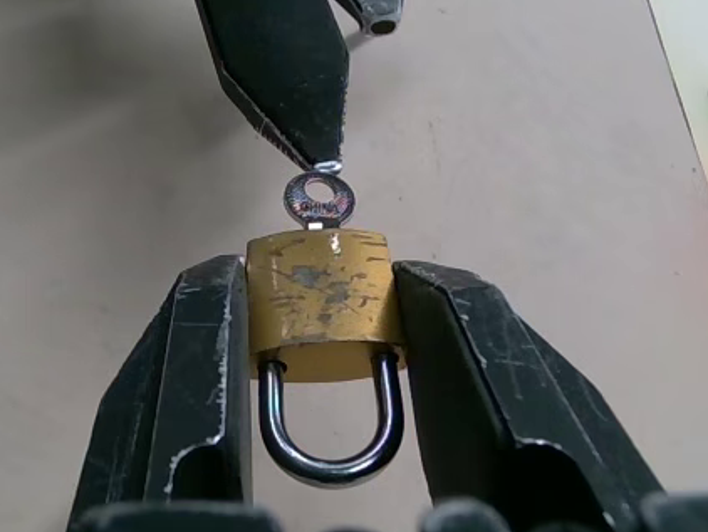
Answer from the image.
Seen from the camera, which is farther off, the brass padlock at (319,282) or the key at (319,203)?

key

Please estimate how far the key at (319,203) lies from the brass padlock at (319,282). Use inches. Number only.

1.1

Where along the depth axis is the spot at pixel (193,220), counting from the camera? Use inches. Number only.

7.3

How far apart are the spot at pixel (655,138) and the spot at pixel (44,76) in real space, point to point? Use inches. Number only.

12.2

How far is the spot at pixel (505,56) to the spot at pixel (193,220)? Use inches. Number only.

7.7

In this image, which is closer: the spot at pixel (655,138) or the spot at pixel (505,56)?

spot at pixel (505,56)

